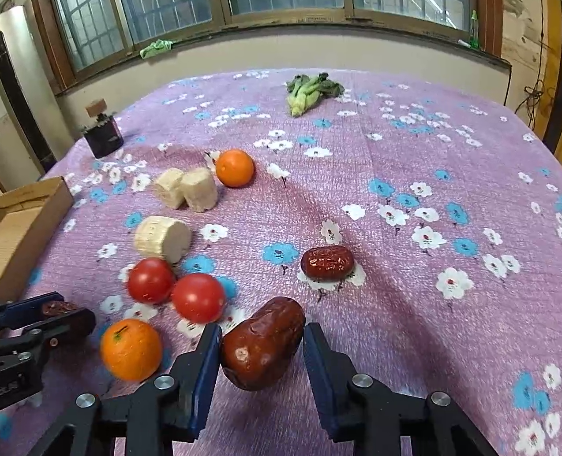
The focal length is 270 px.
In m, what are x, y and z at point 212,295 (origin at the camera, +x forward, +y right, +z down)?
(0.138, -0.036, 0.036)

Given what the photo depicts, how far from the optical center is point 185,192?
207 mm

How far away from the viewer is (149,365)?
11.5cm

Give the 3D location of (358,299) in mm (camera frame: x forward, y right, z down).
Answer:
(151, 46, 41)

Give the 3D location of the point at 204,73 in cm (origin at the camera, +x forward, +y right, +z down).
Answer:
(120.7, -37.6, -81.3)

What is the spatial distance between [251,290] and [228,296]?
1.5 cm

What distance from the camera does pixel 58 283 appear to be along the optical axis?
0.586 feet

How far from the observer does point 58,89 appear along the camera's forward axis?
130.0cm

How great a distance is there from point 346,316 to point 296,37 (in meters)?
1.25

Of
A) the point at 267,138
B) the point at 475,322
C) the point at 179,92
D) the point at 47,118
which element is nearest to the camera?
the point at 475,322

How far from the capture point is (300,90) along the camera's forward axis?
0.37 meters

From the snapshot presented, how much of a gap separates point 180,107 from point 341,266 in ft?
1.49

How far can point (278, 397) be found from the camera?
0.12 meters

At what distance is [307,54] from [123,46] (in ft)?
3.91

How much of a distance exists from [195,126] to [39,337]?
34.4 cm

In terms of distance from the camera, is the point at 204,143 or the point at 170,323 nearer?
the point at 170,323

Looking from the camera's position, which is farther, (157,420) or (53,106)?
(53,106)

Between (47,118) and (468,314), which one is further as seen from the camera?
(47,118)

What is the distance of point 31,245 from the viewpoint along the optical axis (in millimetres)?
193

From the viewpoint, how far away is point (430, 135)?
301 mm

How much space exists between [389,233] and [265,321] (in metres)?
0.12

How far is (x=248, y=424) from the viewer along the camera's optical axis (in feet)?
0.34

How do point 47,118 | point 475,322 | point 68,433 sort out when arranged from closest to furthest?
point 68,433 → point 475,322 → point 47,118
